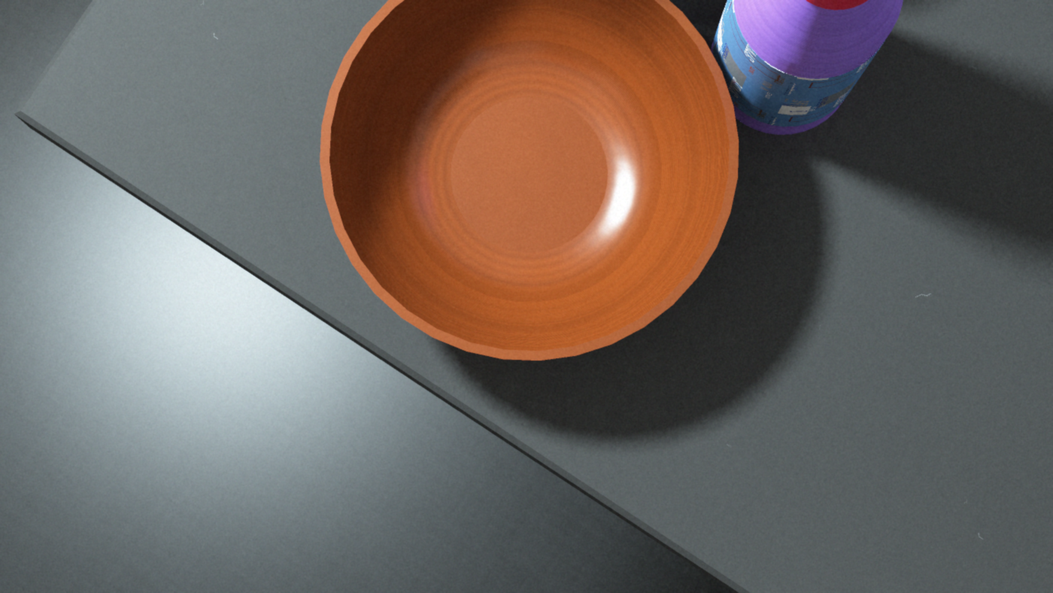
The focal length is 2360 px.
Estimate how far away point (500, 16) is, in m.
0.769
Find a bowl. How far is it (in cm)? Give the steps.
Pixel: (529, 168)
Endpoints: (322, 180), (736, 180)
Apparent size = 736 - 322 = 414 px
Real size: about 12.9 cm
Depth = focal length * real size / apparent size = 2360 * 12.9 / 414 = 73.5 cm
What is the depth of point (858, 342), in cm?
77.7
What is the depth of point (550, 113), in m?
0.781
